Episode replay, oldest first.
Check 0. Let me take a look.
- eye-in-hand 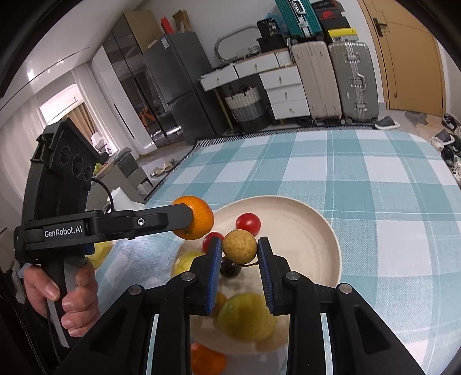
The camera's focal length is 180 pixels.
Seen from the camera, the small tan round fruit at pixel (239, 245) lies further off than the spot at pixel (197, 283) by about 5 cm.
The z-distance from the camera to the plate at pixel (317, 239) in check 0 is 19 cm.
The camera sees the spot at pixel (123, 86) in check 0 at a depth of 217 cm.
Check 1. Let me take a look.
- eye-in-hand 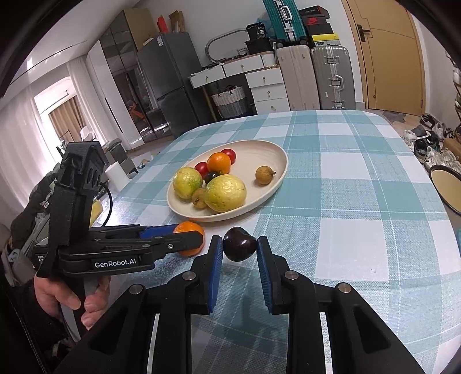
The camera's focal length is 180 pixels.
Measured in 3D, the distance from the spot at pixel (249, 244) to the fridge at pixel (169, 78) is 246 cm.
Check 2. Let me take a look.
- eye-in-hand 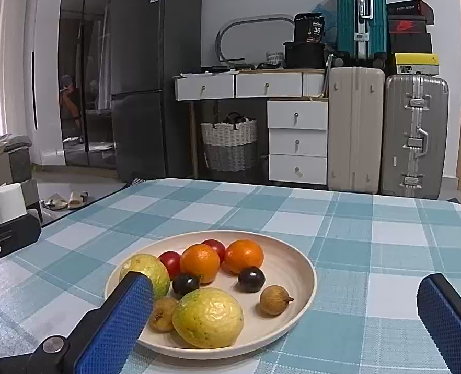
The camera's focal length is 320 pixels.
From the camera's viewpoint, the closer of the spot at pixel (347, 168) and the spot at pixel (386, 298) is the spot at pixel (386, 298).
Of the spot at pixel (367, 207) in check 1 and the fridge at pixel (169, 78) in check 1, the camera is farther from the fridge at pixel (169, 78) in check 1.
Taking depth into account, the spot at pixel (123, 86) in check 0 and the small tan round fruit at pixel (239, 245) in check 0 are 356 cm apart.
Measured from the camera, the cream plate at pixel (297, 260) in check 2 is 34 cm away.
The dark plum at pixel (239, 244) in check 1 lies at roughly 13 cm from the camera.
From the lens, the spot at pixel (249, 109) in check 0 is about 173 cm away.
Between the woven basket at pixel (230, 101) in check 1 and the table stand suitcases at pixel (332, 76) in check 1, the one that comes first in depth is the table stand suitcases.
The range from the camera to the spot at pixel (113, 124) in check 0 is 273 cm.
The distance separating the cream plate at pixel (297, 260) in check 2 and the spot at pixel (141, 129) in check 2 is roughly 231 cm.
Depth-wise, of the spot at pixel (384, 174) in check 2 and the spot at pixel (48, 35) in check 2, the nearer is the spot at pixel (384, 174) in check 2.
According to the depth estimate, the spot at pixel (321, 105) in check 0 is 139 cm from the camera.
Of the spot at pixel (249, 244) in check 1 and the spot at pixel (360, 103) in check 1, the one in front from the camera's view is the spot at pixel (249, 244) in check 1.
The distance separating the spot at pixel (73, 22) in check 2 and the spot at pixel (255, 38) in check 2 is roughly 193 cm.
